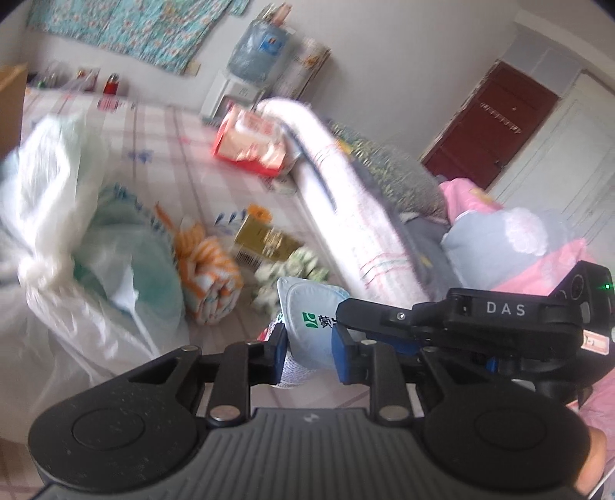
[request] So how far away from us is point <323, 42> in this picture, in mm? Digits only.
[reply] 1547
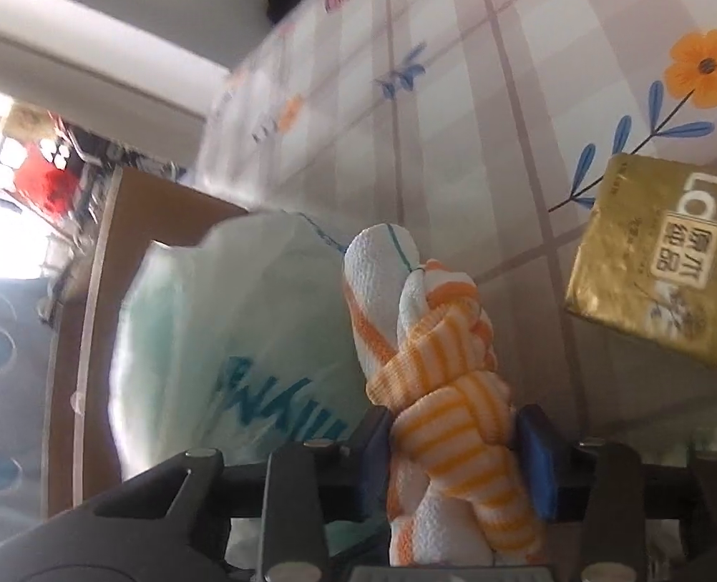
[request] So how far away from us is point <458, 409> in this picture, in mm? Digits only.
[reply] 120
